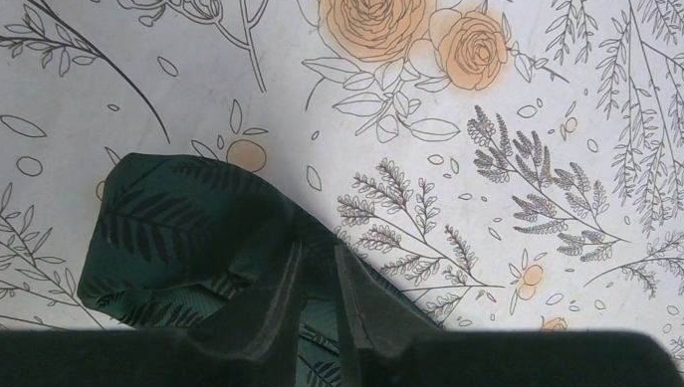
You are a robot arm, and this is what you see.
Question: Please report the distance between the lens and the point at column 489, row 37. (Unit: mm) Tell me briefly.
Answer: Looks like 153 mm.

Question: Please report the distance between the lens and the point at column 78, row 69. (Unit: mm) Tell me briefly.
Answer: Looks like 115 mm.

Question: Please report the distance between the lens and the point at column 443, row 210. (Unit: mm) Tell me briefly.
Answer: Looks like 168 mm.

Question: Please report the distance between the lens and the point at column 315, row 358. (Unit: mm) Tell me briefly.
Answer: Looks like 159 mm.

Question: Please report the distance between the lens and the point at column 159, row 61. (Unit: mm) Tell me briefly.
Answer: Looks like 121 mm.

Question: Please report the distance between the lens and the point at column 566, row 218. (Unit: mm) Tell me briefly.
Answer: Looks like 191 mm.

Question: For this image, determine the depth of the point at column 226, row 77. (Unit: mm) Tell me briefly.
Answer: I'd estimate 129 mm.

